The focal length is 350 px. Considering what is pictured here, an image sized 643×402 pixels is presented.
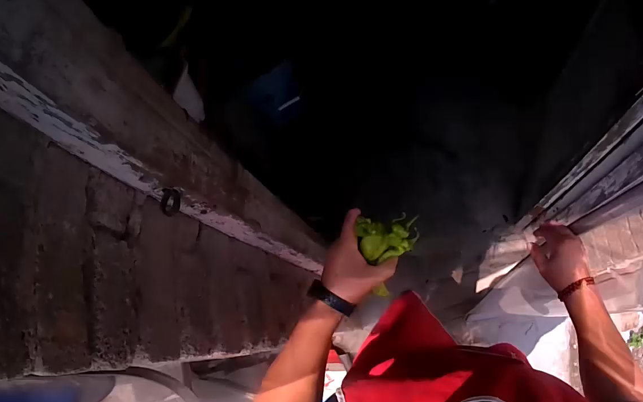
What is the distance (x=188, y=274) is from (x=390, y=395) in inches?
9.72

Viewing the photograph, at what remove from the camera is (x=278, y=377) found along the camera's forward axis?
0.377 m

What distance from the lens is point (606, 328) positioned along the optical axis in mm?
318

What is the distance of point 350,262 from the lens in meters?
0.428

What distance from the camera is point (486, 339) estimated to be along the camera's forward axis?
46.06 inches

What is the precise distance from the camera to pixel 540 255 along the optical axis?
443mm

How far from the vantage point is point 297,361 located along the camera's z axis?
1.258 feet

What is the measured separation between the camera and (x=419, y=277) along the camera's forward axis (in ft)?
4.089

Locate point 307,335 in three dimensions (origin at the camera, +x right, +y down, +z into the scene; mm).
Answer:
(-24, 159, 400)

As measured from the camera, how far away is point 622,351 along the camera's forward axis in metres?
0.285

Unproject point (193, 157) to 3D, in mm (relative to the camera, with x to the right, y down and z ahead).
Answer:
(-134, -45, 339)

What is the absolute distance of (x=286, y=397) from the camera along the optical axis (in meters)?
0.350

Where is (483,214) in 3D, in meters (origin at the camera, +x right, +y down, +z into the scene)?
(0.631, 0.050, 1.259)
